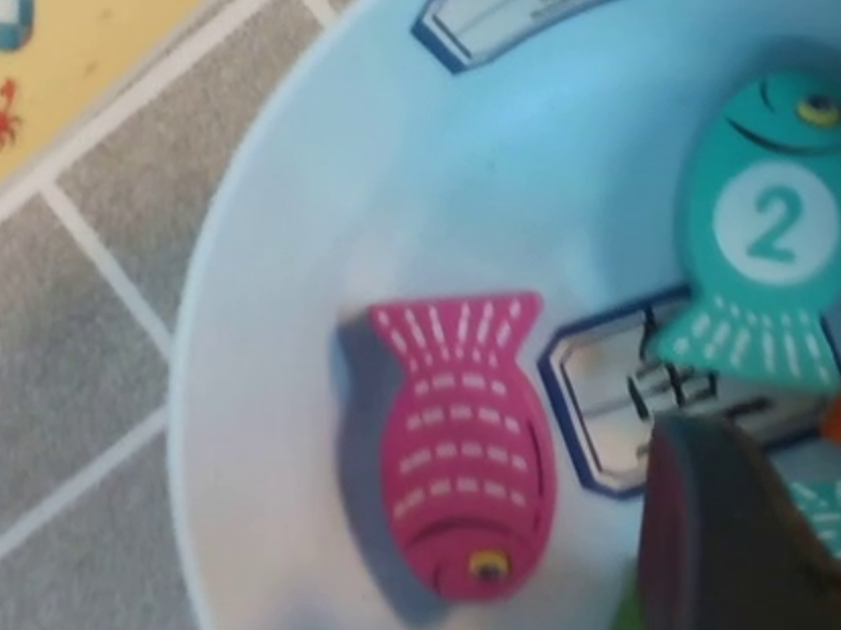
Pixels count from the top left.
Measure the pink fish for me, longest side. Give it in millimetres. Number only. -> 39
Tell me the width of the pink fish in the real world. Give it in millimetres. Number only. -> 23
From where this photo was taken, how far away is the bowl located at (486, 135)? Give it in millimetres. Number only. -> 174
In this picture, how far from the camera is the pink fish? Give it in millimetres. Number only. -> 161
